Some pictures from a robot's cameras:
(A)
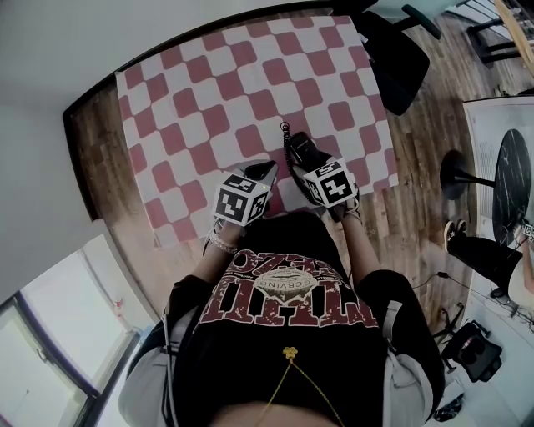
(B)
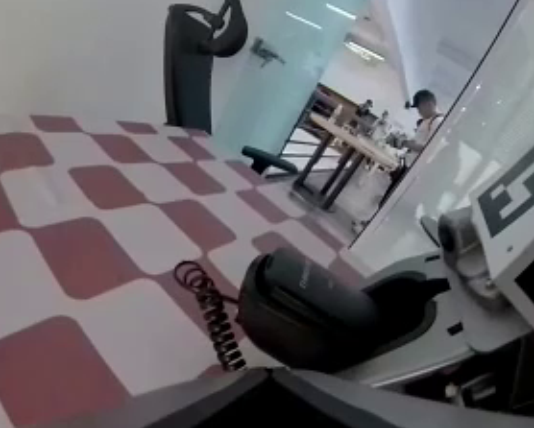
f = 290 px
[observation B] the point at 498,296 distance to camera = 0.110m
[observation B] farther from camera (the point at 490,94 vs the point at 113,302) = the point at 490,94
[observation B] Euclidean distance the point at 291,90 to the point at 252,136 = 0.390m
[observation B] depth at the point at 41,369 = 0.127m
